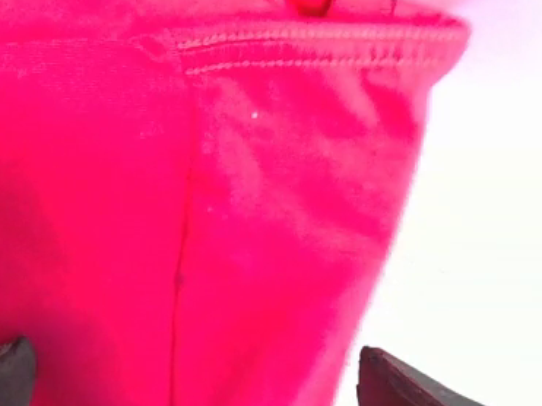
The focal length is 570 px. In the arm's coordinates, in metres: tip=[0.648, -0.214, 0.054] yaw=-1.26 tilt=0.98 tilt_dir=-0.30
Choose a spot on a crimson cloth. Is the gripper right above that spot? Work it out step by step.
Crimson cloth: at (91, 145)
Spot straight below the gripper: (150, 343)
Offset right in the picture: about -0.016 m
Offset up in the picture: about 0.055 m
Picture right, in the arm's axes = (cos(yaw), sin(yaw)) = (cos(-1.26), sin(-1.26)) = (0.306, -0.952)
Picture up, in the arm's axes = (-sin(yaw), cos(yaw)) = (0.952, 0.306)
Move = offset right * picture right + offset up * picture up = -0.016 * (0.306, -0.952) + 0.055 * (0.952, 0.306) = (0.047, 0.032) m
Goal = tip + move = (0.648, -0.214) + (0.047, 0.032) = (0.695, -0.182) m
Distance to move = sqrt(0.047^2 + 0.032^2) = 0.057 m
Lined up (within 0.02 m)? 0.057 >= 0.02, so no
